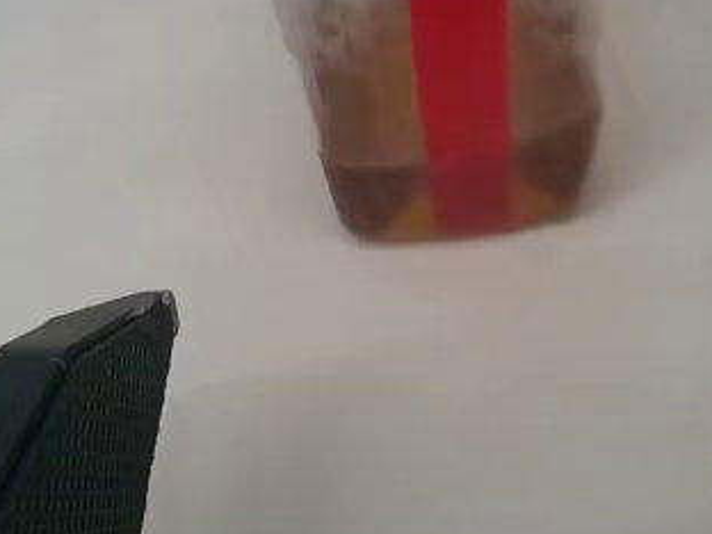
Given the point at (576, 259) and the point at (496, 455), return the one farther from the camera.
the point at (576, 259)
From the point at (496, 455), how far is the point at (576, 259) (mm)?
37 mm
Is it the point at (402, 21) or the point at (560, 206) that's farther from the camera?
the point at (560, 206)
